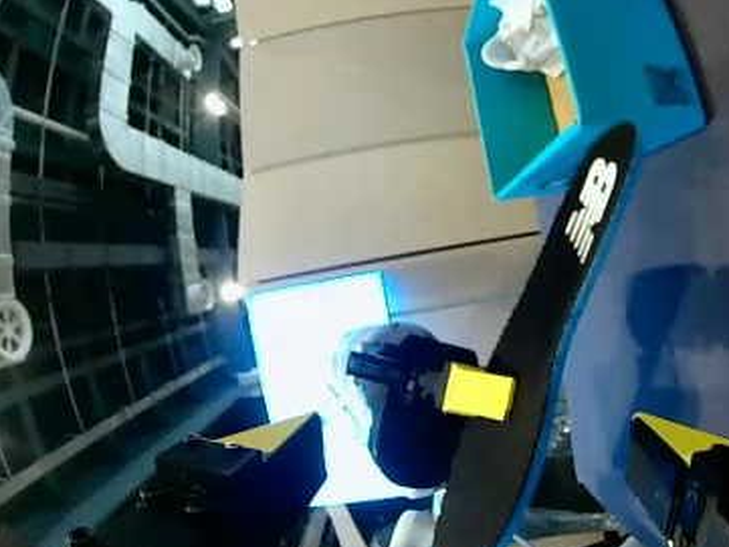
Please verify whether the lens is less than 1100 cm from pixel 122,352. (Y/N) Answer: Y
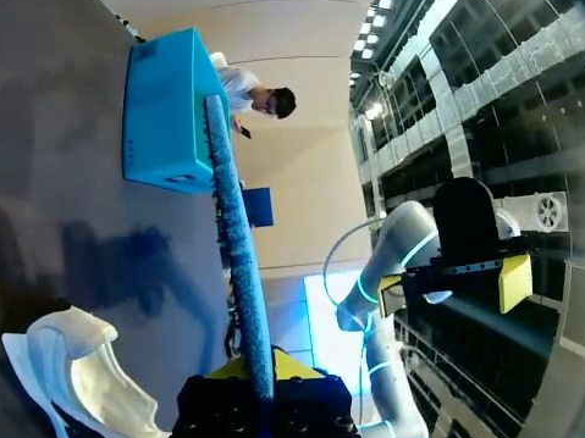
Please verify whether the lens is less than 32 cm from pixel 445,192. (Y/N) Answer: Y
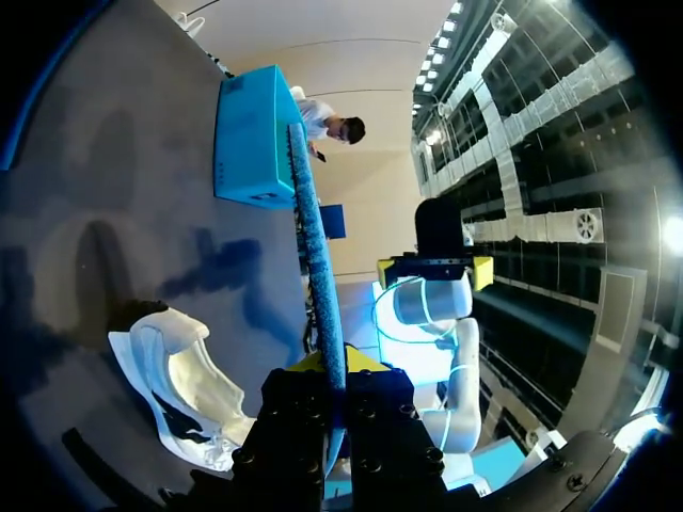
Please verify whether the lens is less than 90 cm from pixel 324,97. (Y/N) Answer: N
